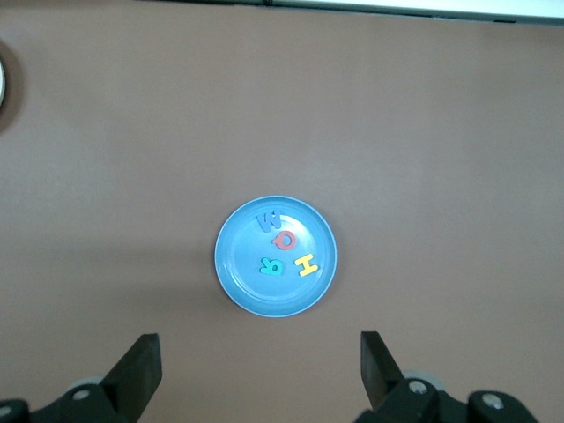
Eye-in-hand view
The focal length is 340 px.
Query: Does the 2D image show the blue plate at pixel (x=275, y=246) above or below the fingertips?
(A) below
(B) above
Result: (B) above
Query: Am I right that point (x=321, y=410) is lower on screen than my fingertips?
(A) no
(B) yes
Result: (B) yes
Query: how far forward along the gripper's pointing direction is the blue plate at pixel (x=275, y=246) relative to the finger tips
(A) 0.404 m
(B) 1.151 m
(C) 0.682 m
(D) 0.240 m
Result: (A) 0.404 m
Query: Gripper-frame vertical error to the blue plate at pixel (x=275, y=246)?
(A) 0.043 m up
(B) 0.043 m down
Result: (B) 0.043 m down
